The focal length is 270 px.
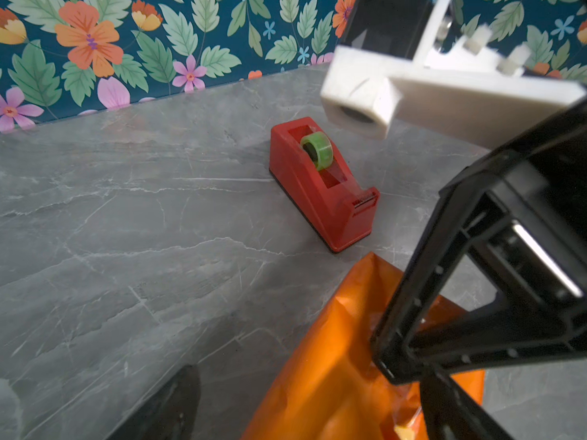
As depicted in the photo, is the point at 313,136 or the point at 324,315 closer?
the point at 324,315

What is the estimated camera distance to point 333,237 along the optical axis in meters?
0.290

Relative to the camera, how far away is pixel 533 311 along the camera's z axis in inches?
3.21

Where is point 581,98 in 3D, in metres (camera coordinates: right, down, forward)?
(0.077, -0.031, 0.066)

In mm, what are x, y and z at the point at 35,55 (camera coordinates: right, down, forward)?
(-332, -200, 380)

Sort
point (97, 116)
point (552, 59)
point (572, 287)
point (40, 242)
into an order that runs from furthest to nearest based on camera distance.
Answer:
point (552, 59) > point (97, 116) > point (40, 242) > point (572, 287)

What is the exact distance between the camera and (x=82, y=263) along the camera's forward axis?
280mm

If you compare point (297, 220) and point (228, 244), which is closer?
point (228, 244)

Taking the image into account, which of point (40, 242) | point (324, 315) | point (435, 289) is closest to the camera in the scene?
point (435, 289)

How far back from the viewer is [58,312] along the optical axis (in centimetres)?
25.0

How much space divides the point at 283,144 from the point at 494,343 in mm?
274

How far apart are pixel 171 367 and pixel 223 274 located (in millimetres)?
86

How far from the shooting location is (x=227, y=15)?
463mm

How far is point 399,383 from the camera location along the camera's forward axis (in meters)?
0.106

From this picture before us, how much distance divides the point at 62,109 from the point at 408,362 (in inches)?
21.52

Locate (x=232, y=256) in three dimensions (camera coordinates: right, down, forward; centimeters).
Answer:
(-6.4, 3.8, 29.4)

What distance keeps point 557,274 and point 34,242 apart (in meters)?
0.401

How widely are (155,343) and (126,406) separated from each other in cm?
4.4

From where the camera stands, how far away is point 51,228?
0.301 meters

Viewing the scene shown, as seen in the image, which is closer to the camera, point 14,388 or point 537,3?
point 14,388

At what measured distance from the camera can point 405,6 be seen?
10.8 centimetres

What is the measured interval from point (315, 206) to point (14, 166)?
1.194ft

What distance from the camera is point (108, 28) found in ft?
1.303
